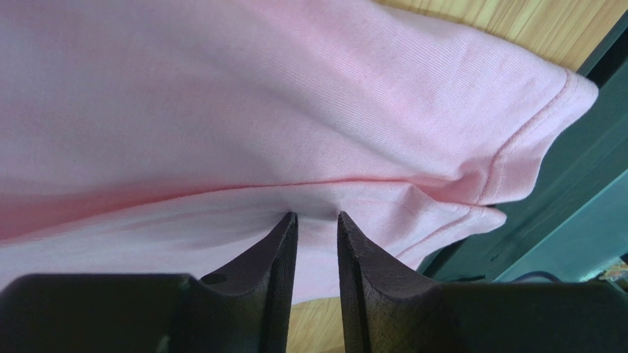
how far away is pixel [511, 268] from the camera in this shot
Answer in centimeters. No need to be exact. Around 35 cm.
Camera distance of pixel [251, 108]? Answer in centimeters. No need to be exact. Around 11 cm.
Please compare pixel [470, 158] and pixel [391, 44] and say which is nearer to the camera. Pixel [391, 44].
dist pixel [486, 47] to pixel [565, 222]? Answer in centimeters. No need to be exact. Around 27 cm.
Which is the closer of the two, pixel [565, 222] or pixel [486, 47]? Pixel [486, 47].
